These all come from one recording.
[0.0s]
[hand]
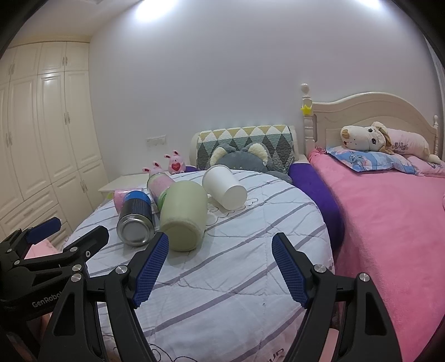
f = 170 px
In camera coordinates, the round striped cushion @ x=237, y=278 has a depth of 17.6 centimetres.
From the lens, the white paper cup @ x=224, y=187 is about 30.6 centimetres away.
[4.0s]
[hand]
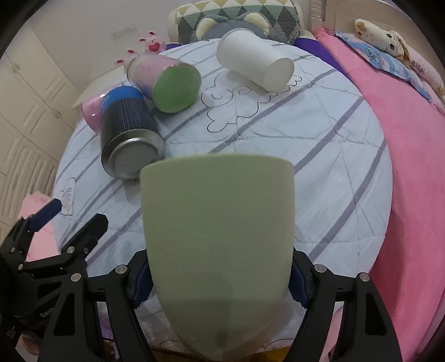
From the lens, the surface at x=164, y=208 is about 6.7 centimetres away.
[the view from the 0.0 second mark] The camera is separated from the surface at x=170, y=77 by 114.6 centimetres.
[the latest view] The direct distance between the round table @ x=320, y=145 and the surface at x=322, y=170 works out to 2.8 centimetres.
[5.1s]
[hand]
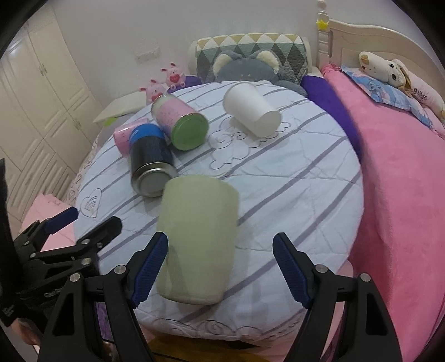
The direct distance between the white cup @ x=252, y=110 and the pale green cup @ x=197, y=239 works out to 19.5 centimetres.
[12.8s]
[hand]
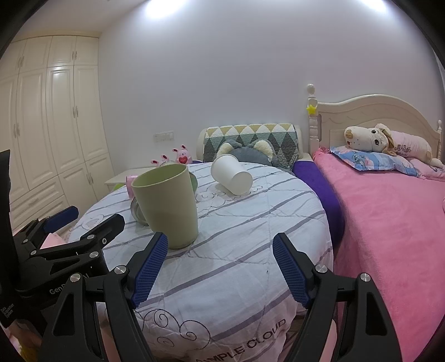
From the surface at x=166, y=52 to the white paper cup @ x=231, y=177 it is 150.5 centimetres.
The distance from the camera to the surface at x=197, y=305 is 13.8 centimetres.
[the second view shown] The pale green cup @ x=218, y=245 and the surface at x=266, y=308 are 4.4 centimetres apart.
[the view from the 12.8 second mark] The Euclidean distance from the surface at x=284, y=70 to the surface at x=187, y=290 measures 133.9 centimetres.
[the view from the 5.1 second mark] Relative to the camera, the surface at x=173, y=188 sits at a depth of 14.6 centimetres.
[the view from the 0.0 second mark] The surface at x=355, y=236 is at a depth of 39.5 centimetres.
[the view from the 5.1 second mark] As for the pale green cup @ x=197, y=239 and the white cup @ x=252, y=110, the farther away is the white cup.
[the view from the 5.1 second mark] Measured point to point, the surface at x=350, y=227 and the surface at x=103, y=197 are 37.8 centimetres apart.
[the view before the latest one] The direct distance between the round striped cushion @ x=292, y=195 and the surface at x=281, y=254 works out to 11.2 centimetres.
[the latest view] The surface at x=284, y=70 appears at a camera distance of 94.1 centimetres.
